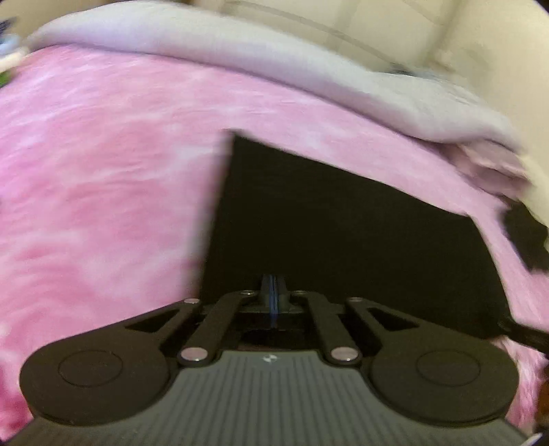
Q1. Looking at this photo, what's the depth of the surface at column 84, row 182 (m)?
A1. 0.204

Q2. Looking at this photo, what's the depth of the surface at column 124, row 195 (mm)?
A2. 211

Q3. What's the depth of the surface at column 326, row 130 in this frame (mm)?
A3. 485

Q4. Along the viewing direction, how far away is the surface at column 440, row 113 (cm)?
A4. 67.4

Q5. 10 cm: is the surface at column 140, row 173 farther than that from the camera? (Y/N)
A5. Y

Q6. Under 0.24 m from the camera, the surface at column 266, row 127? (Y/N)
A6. N

